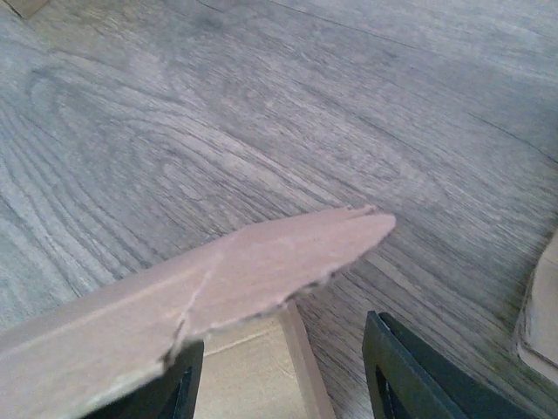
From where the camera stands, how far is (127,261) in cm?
23.6

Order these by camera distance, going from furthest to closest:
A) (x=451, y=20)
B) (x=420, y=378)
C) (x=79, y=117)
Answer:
1. (x=79, y=117)
2. (x=451, y=20)
3. (x=420, y=378)

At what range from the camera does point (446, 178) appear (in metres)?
0.21

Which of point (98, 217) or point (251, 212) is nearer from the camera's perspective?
point (251, 212)

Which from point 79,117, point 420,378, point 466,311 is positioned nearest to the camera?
point 420,378

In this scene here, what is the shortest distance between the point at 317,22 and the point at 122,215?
23.0 cm

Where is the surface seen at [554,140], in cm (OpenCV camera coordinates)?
(17.4, -4.3, 21.1)

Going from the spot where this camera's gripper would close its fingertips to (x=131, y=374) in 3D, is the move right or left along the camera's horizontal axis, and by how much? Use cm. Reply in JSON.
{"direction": "left", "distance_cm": 2.8}

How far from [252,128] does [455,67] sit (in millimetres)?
157

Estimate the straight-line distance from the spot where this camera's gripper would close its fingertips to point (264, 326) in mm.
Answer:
108

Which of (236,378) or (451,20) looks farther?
(451,20)

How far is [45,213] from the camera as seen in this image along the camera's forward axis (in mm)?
268

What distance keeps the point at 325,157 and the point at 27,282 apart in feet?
0.77

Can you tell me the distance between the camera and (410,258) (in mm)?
200

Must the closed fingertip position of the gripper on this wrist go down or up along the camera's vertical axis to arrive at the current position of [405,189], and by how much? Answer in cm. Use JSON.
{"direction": "up", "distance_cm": 4.7}

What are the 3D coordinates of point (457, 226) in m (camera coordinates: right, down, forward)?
(0.107, 0.010, 0.202)

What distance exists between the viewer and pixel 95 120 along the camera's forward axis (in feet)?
0.98

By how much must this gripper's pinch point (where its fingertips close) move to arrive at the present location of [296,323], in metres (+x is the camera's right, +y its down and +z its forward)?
(0.010, 0.031, 0.101)

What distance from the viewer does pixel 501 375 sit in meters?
0.17

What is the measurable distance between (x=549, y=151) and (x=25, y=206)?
38.2cm

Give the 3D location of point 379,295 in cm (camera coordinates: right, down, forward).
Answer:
(5.9, 4.9, 19.4)

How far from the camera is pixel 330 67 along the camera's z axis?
27.1 centimetres

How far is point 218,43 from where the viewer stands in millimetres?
310

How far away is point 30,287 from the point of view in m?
0.24

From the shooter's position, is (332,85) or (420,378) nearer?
(420,378)

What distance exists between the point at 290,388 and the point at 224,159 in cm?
15.9

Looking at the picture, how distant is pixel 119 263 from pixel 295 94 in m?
0.18
